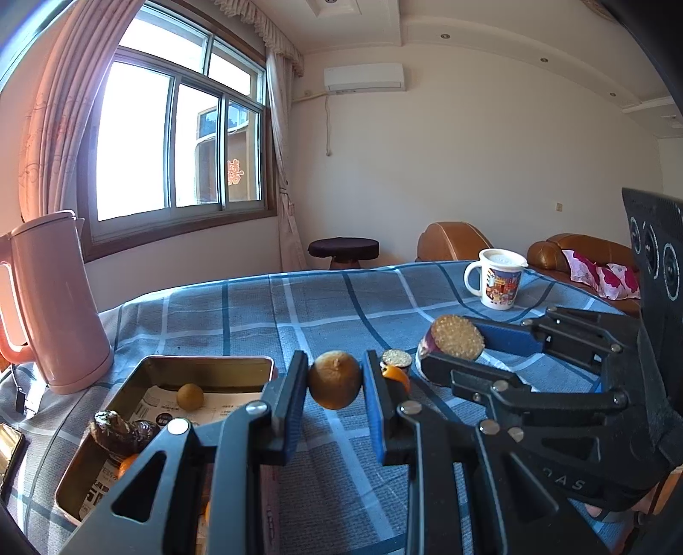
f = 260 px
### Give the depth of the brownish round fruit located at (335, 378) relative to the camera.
Approximately 0.106m.

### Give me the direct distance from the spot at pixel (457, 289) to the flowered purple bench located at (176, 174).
I don't see the flowered purple bench anywhere in the frame.

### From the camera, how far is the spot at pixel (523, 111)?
About 1.639m from the camera.

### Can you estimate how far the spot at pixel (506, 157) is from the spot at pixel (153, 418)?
My estimate is 2.904m.

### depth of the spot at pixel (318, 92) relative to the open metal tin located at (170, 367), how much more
Around 1.868m, I think.

